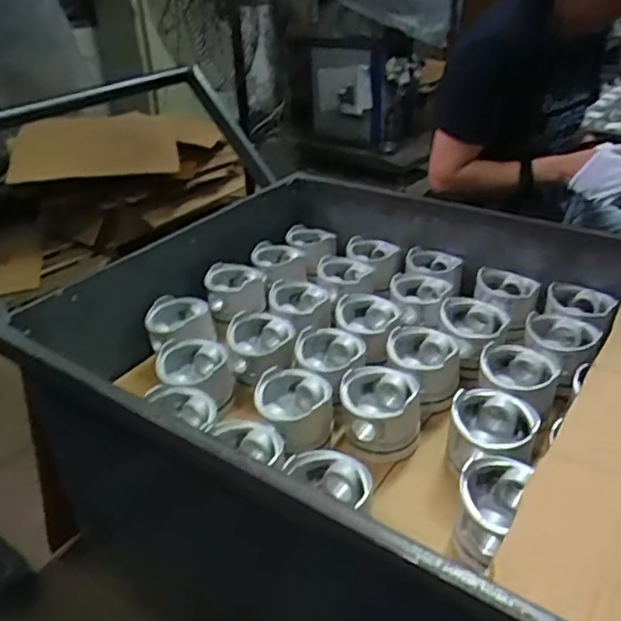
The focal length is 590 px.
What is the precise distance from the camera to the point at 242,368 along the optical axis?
901 mm

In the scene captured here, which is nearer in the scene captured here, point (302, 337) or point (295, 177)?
point (302, 337)

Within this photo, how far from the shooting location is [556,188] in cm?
111.6

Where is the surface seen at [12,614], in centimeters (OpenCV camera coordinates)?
(-59.5, 60.6, 117.4)

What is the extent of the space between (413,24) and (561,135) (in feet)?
4.120

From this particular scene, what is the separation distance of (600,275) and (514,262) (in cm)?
16.0

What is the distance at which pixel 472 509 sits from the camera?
24.92 inches

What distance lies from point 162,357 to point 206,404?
121 mm

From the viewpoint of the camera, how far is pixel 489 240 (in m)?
1.070

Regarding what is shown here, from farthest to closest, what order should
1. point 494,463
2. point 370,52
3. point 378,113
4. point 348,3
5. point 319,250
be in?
point 378,113 > point 370,52 > point 348,3 > point 319,250 > point 494,463

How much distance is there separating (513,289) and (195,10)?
134.1 centimetres

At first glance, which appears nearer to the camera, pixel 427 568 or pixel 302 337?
pixel 427 568

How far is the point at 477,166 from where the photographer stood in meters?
1.086

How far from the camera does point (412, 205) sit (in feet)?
3.726

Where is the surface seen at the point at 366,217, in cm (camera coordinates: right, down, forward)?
(11.6, -19.1, 121.7)

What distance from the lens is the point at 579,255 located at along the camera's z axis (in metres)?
0.952

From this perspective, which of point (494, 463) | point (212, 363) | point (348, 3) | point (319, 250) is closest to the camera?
point (494, 463)

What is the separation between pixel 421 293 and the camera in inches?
42.06

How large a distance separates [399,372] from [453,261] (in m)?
0.363

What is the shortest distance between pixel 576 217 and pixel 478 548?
805 mm

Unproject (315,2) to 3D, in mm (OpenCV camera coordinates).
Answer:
(20, -1239, 2367)

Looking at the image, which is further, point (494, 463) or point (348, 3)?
point (348, 3)

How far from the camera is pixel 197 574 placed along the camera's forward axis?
86.7 cm
